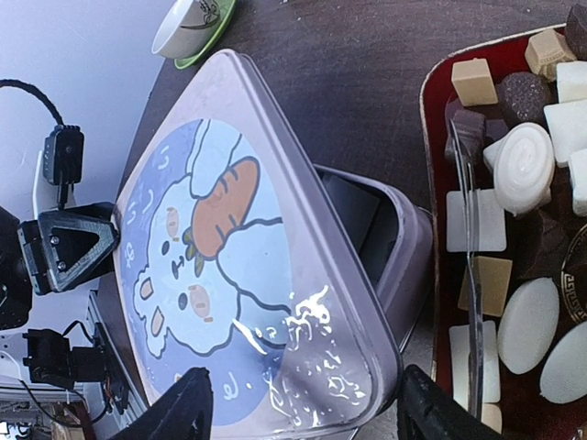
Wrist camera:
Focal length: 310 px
Tell me the distance between the camera and the dark-red tray at x=434, y=181. Answer in centimeters. Approximately 13.4 centimetres.
Which would the camera see as farther away: the open box at x=404, y=248 or pixel x=190, y=115? Probably pixel x=190, y=115.
Checking: how far is the chocolate at x=523, y=165 from my camera right now in centimeters? Looks like 9.7 centimetres.
how far the dark-red tray at x=434, y=181 from the chocolate at x=523, y=165
Answer in centimeters. The distance is about 4.4 centimetres.
How far back from the lens is pixel x=388, y=20 in centimeters? Roughly 19.2 centimetres.
